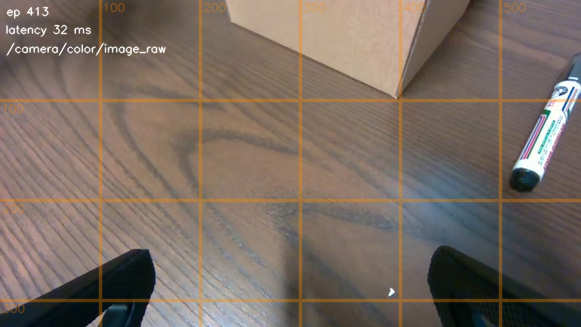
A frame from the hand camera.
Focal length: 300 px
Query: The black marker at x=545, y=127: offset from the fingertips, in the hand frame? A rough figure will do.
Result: Right by 171 mm, then up by 11 mm, then forward by 116 mm
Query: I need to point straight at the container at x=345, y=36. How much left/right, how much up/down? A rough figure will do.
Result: Right by 42 mm, then up by 65 mm
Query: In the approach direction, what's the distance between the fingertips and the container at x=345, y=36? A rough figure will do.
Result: Around 170 mm
